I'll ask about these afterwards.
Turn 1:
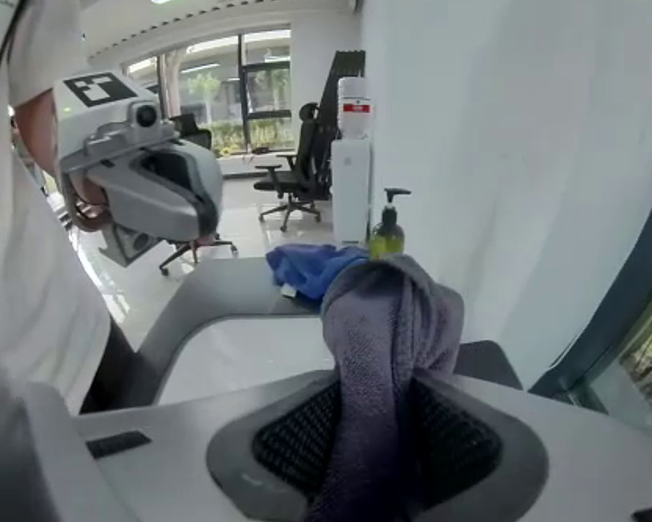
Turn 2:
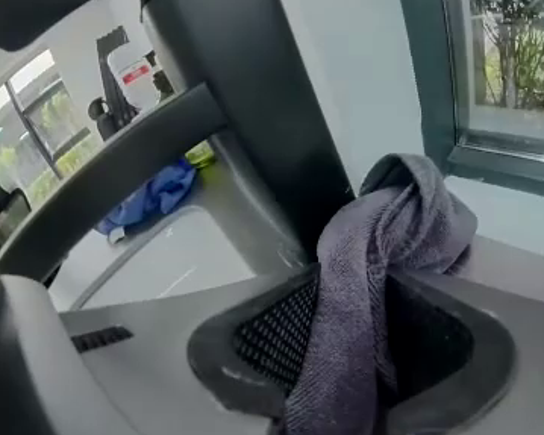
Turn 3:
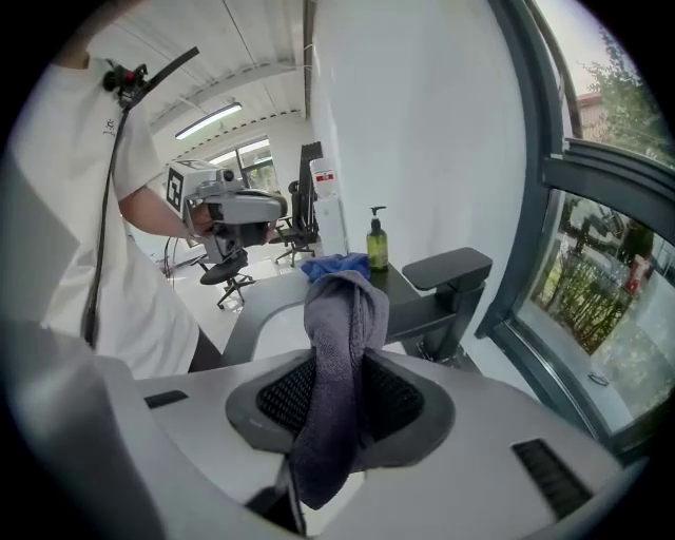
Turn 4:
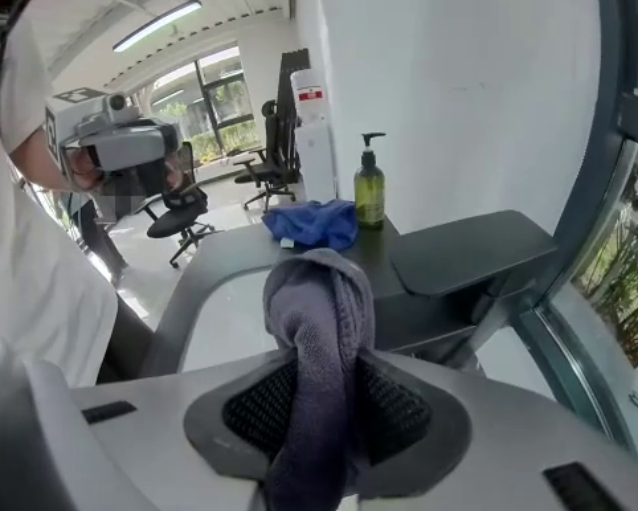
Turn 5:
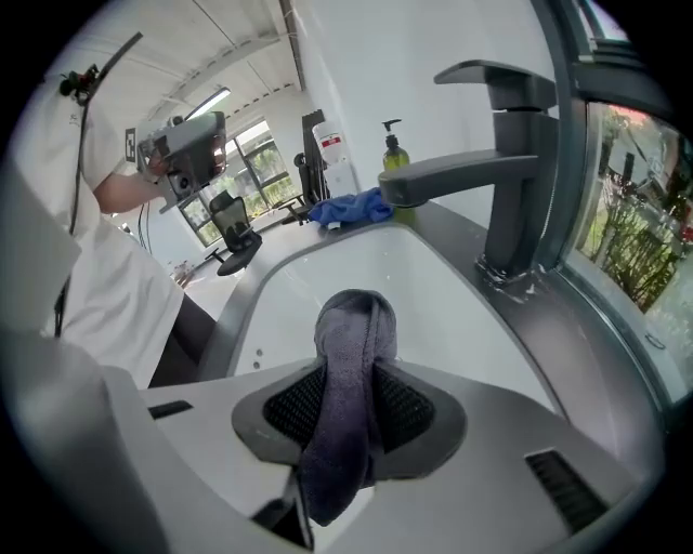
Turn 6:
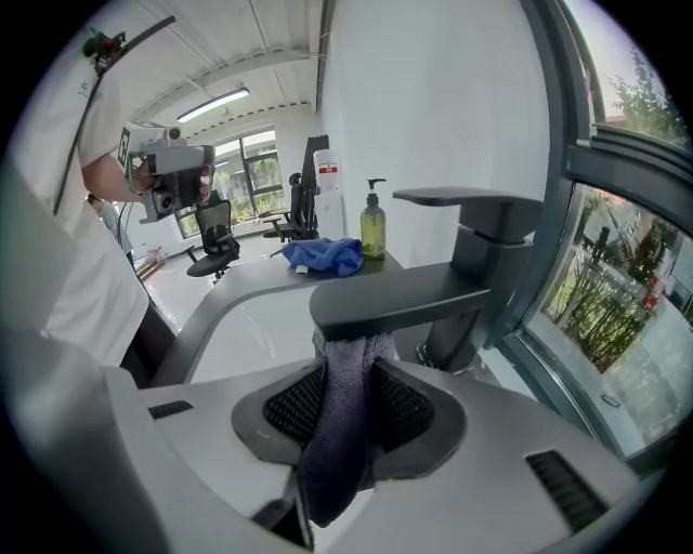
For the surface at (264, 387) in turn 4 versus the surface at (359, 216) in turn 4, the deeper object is the surface at (359, 216) in turn 4.
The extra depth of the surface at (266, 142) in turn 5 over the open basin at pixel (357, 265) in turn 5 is 2.62 metres.
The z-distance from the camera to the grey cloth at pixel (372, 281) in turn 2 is 0.10 metres.
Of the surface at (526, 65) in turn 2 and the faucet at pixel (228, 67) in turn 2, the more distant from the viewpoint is the surface at (526, 65) in turn 2.
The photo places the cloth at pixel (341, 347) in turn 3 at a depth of 0.10 metres.
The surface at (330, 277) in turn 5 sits 0.26 metres from the camera.
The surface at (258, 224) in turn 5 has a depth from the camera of 3.78 metres.
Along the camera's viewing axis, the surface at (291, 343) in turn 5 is 0.19 metres out.
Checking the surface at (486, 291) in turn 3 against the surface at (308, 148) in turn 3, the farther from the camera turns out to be the surface at (308, 148) in turn 3.
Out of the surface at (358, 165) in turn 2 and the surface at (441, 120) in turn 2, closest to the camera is the surface at (358, 165) in turn 2.
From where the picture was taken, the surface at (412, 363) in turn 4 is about 0.08 metres away.
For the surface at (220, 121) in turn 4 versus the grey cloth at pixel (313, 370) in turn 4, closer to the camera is the grey cloth at pixel (313, 370) in turn 4.
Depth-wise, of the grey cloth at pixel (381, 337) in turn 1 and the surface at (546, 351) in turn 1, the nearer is the grey cloth at pixel (381, 337) in turn 1.
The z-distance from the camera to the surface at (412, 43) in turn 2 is 0.26 metres.
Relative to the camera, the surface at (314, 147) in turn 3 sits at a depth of 2.18 metres.
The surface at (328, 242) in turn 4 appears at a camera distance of 0.39 metres.
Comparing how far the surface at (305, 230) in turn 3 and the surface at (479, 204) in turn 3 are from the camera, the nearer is the surface at (479, 204) in turn 3.
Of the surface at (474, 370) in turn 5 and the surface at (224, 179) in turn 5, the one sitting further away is the surface at (224, 179) in turn 5.
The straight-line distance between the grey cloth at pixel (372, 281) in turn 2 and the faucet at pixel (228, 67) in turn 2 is 0.10 metres.
